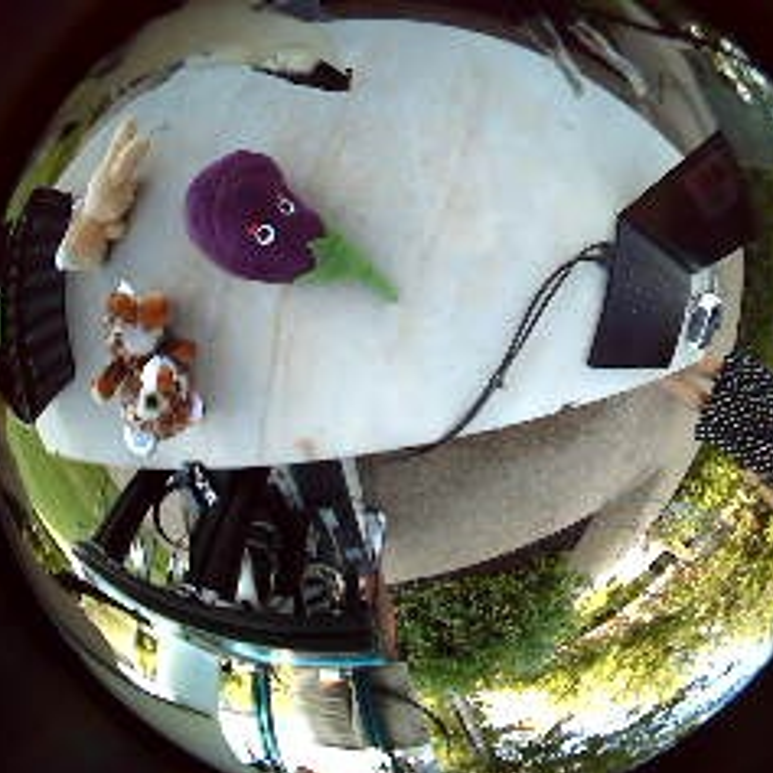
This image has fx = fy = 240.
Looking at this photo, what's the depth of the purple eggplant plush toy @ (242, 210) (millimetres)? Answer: 125
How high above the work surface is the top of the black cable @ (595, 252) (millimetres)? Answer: 22
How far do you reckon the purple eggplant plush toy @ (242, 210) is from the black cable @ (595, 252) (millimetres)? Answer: 408
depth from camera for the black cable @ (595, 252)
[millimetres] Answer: 289
